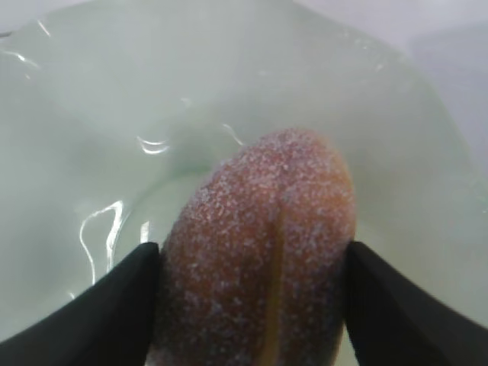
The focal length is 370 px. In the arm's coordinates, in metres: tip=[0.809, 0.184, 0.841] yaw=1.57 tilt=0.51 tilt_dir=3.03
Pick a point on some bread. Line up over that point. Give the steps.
Bread: at (252, 285)
Going straight down, the gripper lands at: (251, 268)
Error right in the image ≈ -0.002 m
Error up in the image ≈ -0.001 m
Image right, in the arm's axes = (cos(yaw), sin(yaw)) = (cos(1.57), sin(1.57)) = (0.001, 1.000)
Image up, in the arm's axes = (-sin(yaw), cos(yaw)) = (-1.000, 0.001)
Move = error right * image right + error up * image up = -0.002 * (0.001, 1.000) + (-0.001) * (-1.000, 0.001) = (0.001, -0.002) m
Goal = tip + move = (0.809, 0.184) + (0.001, -0.002) = (0.810, 0.182) m
Length of the move = sqrt(0.001^2 + (-0.002)^2) = 0.002 m
Lined up before moving (within 0.02 m)? 0.002 < 0.02, so yes
